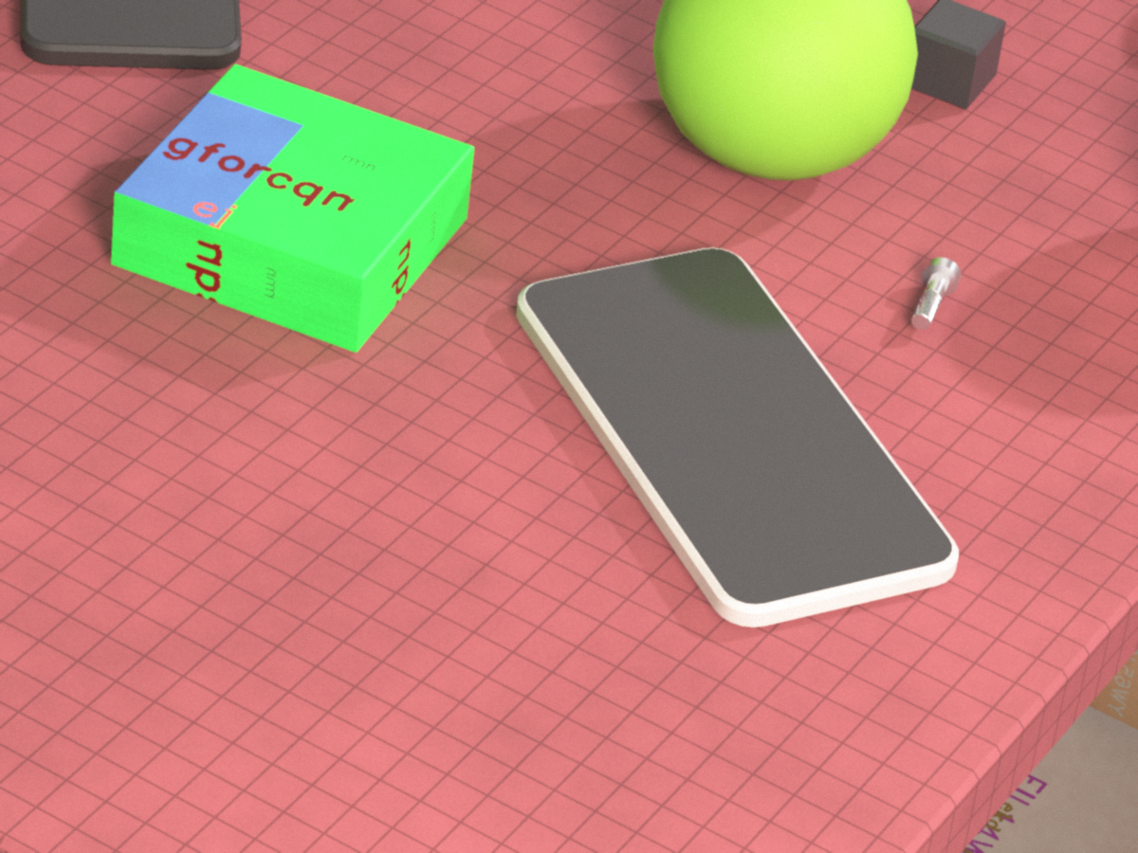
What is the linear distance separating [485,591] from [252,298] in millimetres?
134

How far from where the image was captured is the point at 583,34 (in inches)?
59.42

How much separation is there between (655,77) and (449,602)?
0.872ft

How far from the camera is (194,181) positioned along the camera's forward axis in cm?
138.1

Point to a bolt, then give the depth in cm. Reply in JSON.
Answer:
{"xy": [937, 286], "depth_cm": 140.9}

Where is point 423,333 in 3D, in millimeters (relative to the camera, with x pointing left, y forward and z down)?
(43, 1382, -27)

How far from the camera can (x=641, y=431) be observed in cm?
134.3

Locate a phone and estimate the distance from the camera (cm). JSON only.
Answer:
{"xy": [736, 437], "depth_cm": 134.5}

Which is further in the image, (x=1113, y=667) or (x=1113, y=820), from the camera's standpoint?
(x=1113, y=820)

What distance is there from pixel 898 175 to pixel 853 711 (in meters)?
0.250

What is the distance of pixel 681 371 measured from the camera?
1366mm

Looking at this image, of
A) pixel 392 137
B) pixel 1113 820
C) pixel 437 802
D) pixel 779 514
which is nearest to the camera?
pixel 437 802

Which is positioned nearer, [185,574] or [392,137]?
[185,574]

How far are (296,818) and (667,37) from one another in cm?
32.1

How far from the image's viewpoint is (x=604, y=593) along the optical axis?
4.264ft

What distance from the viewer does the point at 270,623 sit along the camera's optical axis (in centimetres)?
127.7

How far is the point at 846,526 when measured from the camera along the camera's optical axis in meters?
1.319

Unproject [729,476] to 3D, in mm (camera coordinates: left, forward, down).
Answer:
(-45, 1331, 14)

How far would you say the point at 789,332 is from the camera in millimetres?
1386
